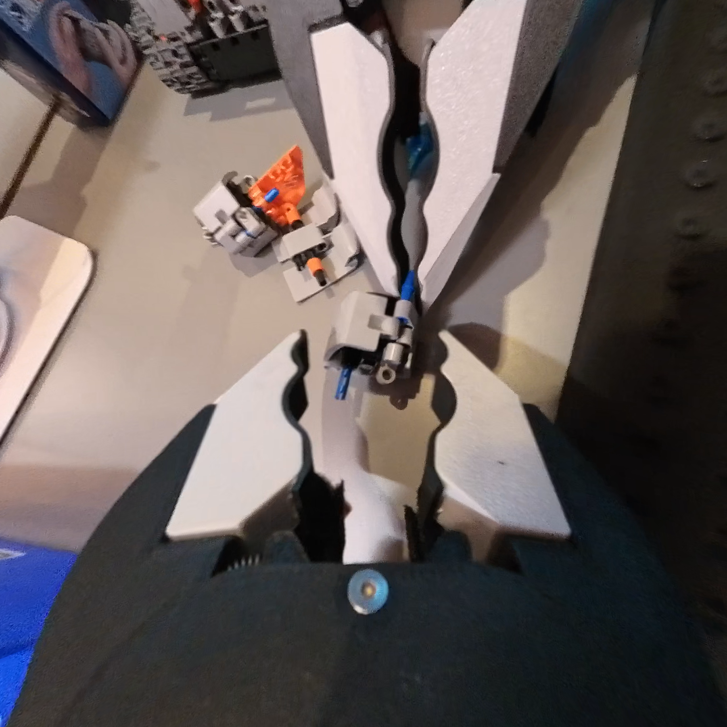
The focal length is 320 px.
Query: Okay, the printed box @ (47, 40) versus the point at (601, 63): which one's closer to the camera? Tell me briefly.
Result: The point at (601, 63), by the look of it.
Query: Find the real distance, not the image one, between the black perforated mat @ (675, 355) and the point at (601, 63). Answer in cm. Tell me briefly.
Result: Estimated: 16.5 centimeters.
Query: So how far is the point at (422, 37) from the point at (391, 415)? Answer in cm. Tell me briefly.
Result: Looks like 14.6 centimeters.
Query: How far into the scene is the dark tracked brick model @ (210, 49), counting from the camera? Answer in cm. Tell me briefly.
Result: 22.7 centimeters or so.
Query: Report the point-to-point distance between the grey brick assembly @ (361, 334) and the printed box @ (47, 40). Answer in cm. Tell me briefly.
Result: Around 35.4 centimeters.
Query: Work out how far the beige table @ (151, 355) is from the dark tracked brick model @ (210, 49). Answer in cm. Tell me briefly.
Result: Roughly 21.3 centimeters.
